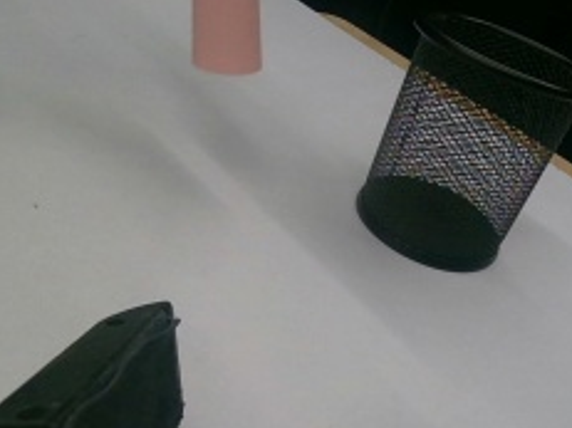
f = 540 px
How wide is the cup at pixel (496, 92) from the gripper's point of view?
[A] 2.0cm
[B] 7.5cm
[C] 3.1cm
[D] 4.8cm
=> [B]
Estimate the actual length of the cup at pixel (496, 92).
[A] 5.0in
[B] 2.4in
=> [A]
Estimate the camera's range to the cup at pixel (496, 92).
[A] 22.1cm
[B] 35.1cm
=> [A]
